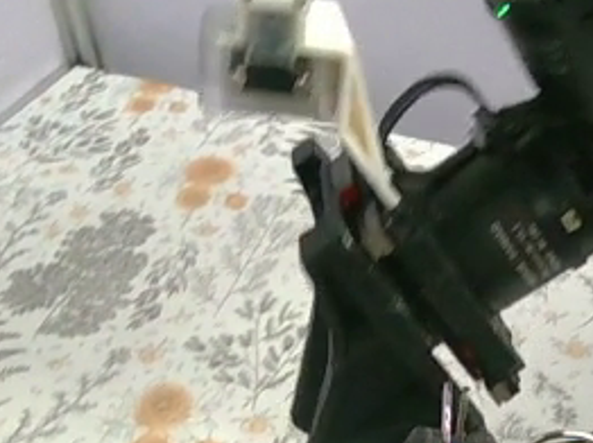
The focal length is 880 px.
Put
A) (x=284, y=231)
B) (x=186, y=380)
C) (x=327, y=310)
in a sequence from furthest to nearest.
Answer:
(x=284, y=231) > (x=186, y=380) > (x=327, y=310)

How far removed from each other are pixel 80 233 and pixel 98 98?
21.8 cm

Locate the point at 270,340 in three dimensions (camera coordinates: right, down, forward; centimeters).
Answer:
(-1.9, 9.0, 67.5)

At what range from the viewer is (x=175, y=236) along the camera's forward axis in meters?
0.783

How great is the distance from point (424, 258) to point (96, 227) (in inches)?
22.29

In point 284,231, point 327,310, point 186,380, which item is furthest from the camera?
point 284,231

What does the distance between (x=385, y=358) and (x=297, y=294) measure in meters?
0.423

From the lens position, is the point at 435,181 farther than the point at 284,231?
No

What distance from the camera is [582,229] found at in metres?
0.284

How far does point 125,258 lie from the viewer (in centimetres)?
76.4

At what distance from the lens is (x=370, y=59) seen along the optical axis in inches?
35.52

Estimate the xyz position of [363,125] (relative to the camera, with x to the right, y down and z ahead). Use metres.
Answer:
(0.022, -0.030, 0.287)

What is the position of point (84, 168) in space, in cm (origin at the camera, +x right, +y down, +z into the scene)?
(-19.1, -4.6, 87.2)

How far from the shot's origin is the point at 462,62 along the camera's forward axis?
2.790ft

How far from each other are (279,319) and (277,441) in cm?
11.8

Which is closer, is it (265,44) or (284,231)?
(265,44)

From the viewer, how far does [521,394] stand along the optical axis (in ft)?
1.998

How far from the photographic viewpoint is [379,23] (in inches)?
34.39

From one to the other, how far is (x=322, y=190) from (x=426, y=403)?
80mm

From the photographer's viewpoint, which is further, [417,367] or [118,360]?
[118,360]

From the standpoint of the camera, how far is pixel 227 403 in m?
0.630

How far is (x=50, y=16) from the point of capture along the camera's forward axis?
3.366 feet

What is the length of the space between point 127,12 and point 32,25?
9.6 cm
